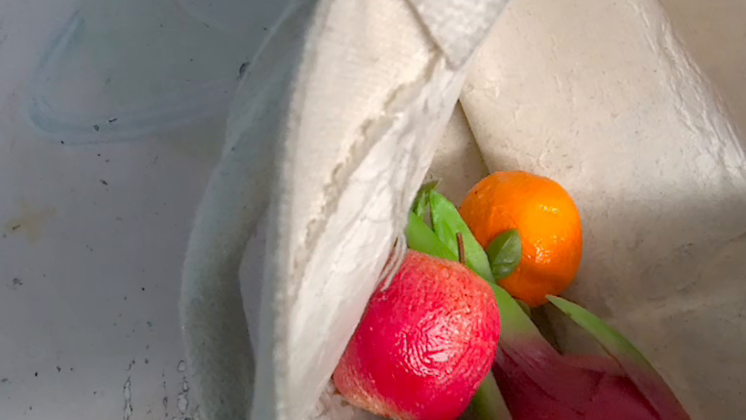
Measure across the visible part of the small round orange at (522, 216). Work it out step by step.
Actual size ≈ 5.2 cm
Endpoints: (497, 172), (564, 290)
Size in pixels = √((564 - 497)² + (290 - 172)²) = 136 px
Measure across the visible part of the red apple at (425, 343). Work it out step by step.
Actual size ≈ 4.7 cm
Endpoints: (389, 417), (463, 266)
Size in pixels = √((463 - 389)² + (417 - 266)²) = 168 px
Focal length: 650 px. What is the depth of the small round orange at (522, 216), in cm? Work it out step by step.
Distance from the camera = focal length × actual size / size in pixels = 650 × 5.2 / 136 = 24.9 cm
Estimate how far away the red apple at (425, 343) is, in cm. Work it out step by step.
Distance from the camera = focal length × actual size / size in pixels = 650 × 4.7 / 168 = 18.2 cm
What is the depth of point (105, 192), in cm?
32.4
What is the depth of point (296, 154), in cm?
7.6
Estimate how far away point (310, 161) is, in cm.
7.8
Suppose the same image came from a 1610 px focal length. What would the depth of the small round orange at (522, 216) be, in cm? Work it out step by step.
Distance from the camera = focal length × actual size / size in pixels = 1610 × 5.2 / 136 = 61.6 cm
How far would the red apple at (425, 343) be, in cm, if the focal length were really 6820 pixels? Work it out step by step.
Distance from the camera = focal length × actual size / size in pixels = 6820 × 4.7 / 168 = 190.8 cm
